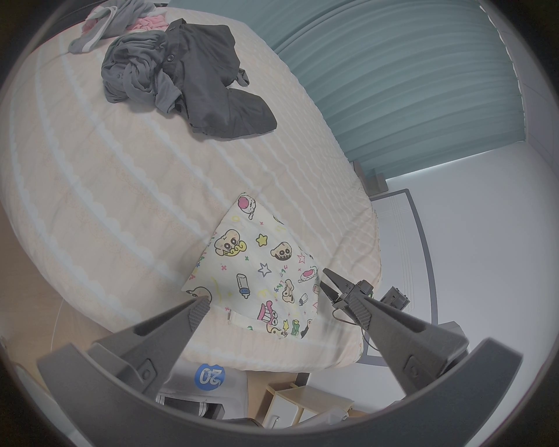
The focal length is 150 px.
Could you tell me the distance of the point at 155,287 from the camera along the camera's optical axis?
15.6 cm

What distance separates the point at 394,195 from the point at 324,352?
1.541 m

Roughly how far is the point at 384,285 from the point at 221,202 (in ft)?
3.754

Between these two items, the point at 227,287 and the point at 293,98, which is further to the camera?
the point at 293,98

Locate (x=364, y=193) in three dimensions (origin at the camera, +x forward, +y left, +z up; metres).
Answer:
(1.095, -0.683, 0.240)

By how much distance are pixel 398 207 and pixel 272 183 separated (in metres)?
1.396

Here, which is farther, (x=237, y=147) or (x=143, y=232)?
(x=237, y=147)

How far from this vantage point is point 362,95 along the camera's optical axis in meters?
0.988

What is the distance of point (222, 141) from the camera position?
0.288 meters

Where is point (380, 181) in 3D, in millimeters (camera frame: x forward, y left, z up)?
(1476, -1137, 481)

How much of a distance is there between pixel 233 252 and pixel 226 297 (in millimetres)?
67

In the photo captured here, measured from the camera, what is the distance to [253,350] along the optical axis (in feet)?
0.781

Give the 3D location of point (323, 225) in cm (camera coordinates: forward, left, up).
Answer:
(54.2, -16.3, -0.5)

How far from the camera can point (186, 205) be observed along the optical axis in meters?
0.213

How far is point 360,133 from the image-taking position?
1269 millimetres

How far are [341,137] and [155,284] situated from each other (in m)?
1.765

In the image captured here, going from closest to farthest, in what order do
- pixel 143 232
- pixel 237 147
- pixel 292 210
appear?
pixel 143 232 < pixel 237 147 < pixel 292 210

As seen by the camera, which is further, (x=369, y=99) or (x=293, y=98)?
(x=369, y=99)

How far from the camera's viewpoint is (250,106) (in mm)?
318

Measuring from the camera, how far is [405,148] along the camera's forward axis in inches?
46.77

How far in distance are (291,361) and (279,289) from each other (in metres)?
0.228

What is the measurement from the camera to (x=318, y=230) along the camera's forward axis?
50.6 centimetres

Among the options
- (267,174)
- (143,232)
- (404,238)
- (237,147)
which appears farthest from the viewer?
(404,238)
